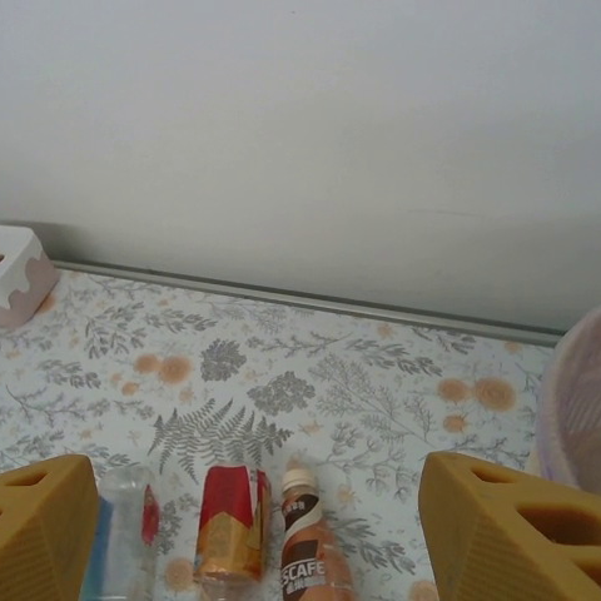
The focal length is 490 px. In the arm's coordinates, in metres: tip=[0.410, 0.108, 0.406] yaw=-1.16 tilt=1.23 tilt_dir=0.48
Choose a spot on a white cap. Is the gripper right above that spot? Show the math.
White cap: pixel (299, 476)
Going straight down, the gripper lands: below the picture
Offset right in the picture ~ -0.024 m
Offset up in the picture ~ 0.161 m
Picture right, in the arm's axes = (cos(yaw), sin(yaw)) = (cos(-1.16), sin(-1.16)) = (0.399, -0.917)
Picture up, in the arm's axes = (-sin(yaw), cos(yaw)) = (0.917, 0.399)
Move = offset right * picture right + offset up * picture up = -0.024 * (0.399, -0.917) + 0.161 * (0.917, 0.399) = (0.138, 0.086) m
Goal = tip + move = (0.410, 0.108) + (0.138, 0.086) = (0.548, 0.194) m
Distance to move = sqrt(0.138**2 + 0.086**2) = 0.163 m
Lined up (within 0.02 m)? 0.163 >= 0.02, so no
